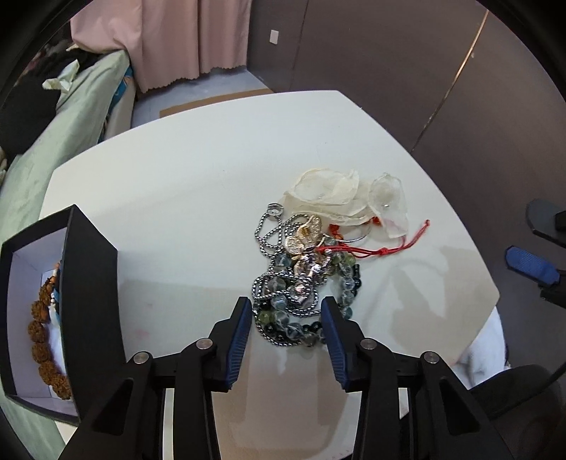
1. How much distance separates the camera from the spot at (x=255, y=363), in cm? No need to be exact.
~11 cm
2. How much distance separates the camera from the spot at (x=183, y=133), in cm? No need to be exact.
~19 cm
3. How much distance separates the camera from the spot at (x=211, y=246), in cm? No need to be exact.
~14 cm
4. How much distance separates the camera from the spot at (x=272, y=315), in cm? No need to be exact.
~12 cm
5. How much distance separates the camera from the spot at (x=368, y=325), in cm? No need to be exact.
~13 cm
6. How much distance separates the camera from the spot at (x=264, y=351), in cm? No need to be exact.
~11 cm
